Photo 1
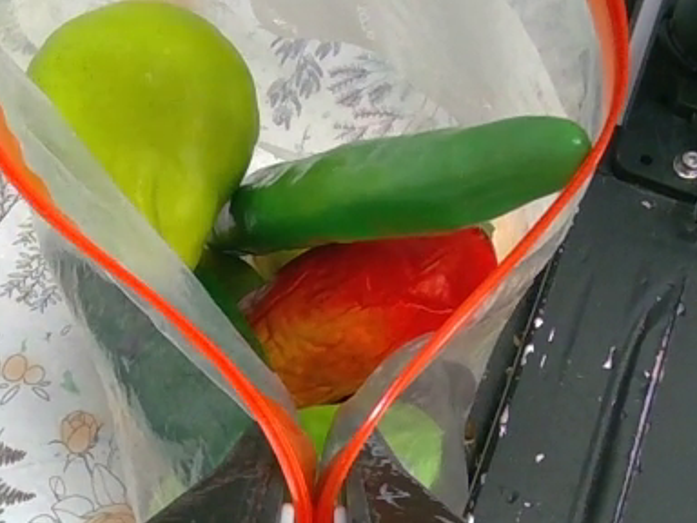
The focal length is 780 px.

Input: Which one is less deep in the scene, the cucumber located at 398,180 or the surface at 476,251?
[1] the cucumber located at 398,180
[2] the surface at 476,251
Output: 1
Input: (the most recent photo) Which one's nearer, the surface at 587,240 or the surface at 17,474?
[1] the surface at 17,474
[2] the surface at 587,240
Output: 1
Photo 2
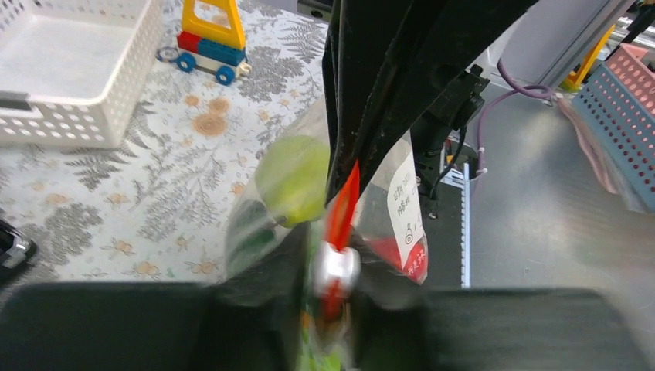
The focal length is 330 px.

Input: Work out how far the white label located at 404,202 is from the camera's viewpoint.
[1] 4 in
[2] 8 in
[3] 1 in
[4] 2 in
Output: 2
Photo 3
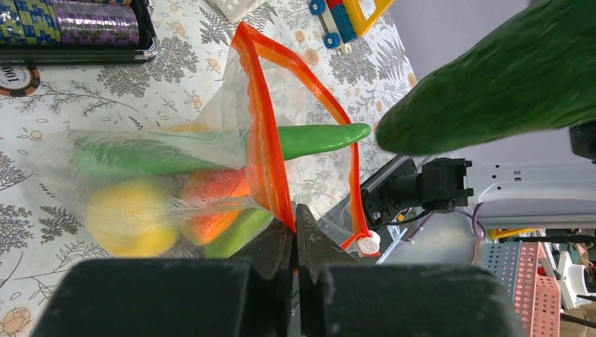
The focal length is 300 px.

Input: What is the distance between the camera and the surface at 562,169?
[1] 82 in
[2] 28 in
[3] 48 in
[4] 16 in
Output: 4
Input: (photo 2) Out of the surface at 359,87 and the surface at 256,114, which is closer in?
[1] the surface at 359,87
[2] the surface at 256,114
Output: 1
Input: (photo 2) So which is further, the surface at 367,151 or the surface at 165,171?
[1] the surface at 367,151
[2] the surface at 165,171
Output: 2
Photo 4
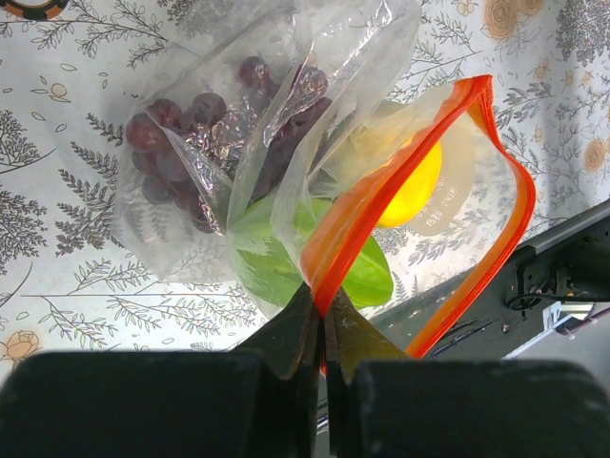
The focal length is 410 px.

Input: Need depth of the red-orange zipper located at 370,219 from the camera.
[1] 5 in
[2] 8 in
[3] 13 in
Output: 1
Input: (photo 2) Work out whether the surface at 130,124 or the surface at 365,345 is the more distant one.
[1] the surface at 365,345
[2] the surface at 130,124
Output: 2
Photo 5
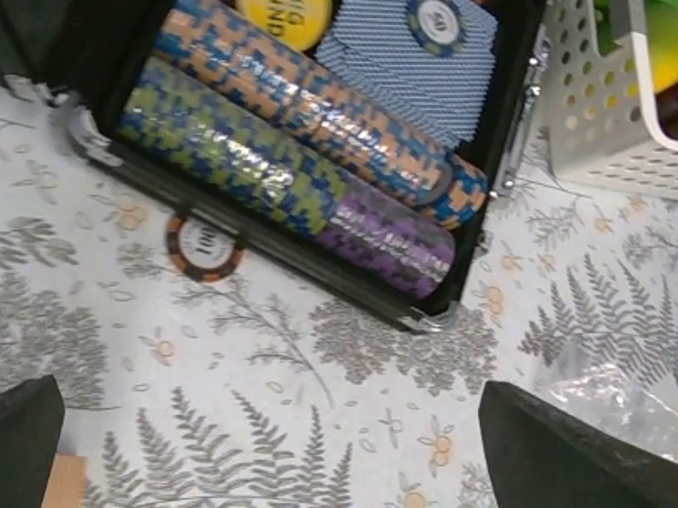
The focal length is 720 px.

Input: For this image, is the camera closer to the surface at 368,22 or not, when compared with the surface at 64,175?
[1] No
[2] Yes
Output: 1
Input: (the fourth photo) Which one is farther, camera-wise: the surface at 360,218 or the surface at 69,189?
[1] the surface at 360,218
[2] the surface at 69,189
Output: 2
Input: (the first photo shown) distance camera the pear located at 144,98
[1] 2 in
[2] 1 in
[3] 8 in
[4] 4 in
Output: 3
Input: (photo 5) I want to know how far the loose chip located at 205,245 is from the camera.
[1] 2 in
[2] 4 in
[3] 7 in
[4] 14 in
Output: 4
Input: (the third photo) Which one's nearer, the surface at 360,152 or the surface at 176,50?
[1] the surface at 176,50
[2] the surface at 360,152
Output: 1
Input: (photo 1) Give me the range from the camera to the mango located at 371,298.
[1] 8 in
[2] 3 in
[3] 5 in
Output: 1
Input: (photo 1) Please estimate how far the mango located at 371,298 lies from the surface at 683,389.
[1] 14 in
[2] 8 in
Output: 2
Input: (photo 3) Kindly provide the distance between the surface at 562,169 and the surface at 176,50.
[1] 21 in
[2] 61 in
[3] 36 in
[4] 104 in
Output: 1
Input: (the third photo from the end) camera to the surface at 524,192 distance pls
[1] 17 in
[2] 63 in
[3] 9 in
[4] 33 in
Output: 1
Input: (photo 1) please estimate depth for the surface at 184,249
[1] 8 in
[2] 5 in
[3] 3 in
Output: 1
